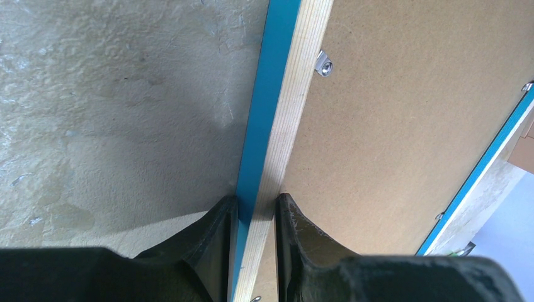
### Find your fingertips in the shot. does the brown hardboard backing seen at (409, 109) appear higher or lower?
higher

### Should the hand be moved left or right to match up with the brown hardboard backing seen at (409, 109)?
right

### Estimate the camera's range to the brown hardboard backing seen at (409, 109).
18.2 centimetres

